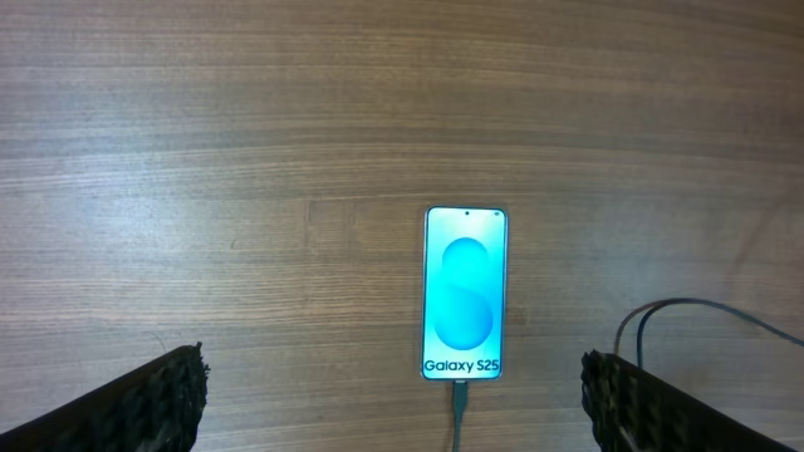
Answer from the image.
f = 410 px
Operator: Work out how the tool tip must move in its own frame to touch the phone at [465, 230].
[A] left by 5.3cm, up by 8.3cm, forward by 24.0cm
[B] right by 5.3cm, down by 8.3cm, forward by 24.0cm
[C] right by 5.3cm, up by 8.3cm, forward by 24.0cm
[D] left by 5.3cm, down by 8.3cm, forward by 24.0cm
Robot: B
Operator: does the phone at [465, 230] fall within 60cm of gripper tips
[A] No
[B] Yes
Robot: B
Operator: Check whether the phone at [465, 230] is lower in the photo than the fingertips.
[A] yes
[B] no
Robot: B
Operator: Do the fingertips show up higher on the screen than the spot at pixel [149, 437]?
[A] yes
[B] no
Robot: A
